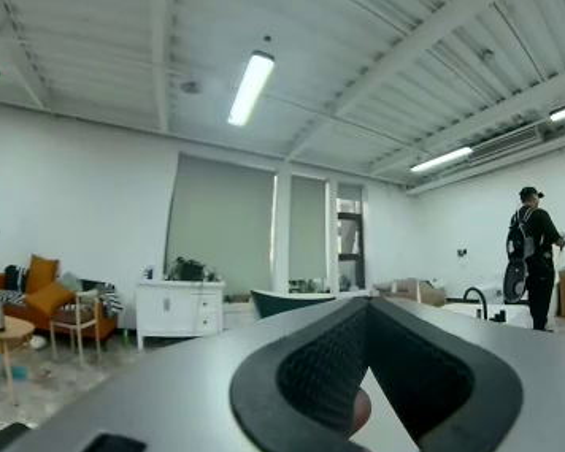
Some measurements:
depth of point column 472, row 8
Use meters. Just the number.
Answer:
0.82
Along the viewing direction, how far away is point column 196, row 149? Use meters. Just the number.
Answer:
3.63
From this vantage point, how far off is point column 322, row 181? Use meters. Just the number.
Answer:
4.45
